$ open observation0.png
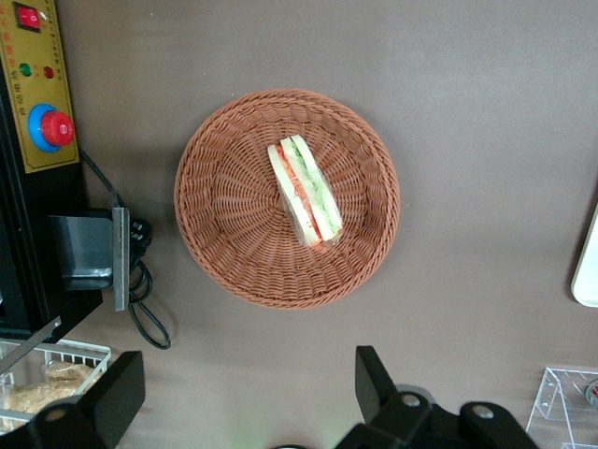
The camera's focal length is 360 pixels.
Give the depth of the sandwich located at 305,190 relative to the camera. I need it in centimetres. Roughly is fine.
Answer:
roughly 42 centimetres
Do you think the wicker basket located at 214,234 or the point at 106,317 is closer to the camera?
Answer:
the wicker basket located at 214,234
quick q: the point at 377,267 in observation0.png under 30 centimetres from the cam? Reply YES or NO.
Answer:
NO
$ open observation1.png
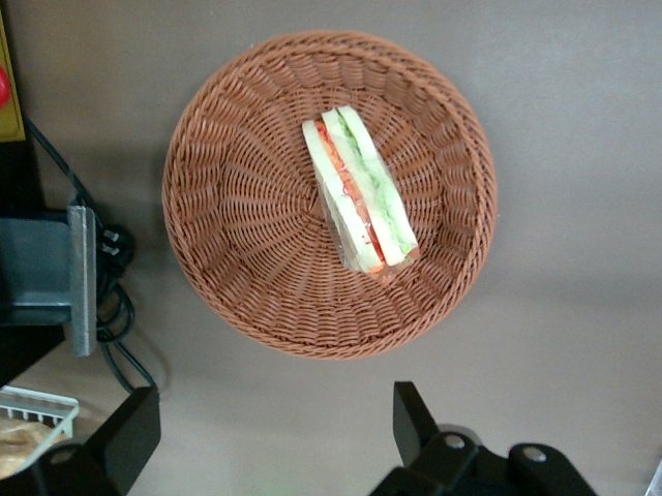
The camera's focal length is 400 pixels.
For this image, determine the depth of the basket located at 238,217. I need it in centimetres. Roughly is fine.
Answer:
roughly 40 centimetres
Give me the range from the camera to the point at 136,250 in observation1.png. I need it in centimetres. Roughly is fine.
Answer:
roughly 43 centimetres
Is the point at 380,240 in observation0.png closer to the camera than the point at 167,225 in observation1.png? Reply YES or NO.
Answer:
NO
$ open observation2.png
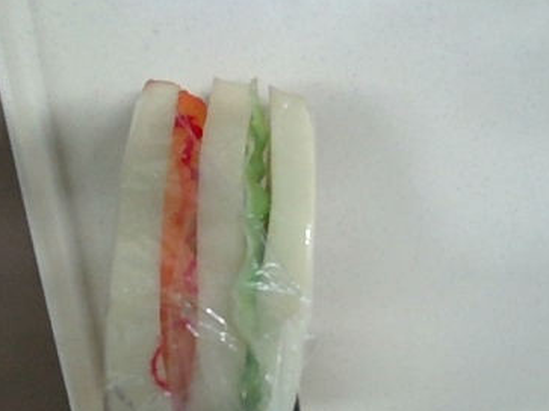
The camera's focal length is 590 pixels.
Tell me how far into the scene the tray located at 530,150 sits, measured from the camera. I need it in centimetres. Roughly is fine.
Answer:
roughly 21 centimetres
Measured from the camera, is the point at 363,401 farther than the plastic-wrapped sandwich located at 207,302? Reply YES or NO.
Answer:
YES
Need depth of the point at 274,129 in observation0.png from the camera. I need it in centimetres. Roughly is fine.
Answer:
roughly 47 centimetres
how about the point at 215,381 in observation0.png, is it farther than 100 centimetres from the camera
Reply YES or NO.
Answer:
NO
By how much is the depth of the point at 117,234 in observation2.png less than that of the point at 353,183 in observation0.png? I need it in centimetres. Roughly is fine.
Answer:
36 centimetres
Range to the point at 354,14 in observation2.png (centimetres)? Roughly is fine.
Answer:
roughly 19 centimetres
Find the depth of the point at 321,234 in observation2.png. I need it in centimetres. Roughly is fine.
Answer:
roughly 21 centimetres
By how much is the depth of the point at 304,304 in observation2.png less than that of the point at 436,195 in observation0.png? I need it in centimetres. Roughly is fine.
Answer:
37 centimetres
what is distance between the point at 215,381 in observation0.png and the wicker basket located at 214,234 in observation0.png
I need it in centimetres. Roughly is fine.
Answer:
roughly 29 centimetres
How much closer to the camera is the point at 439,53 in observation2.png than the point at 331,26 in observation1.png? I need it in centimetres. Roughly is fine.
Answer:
15 centimetres
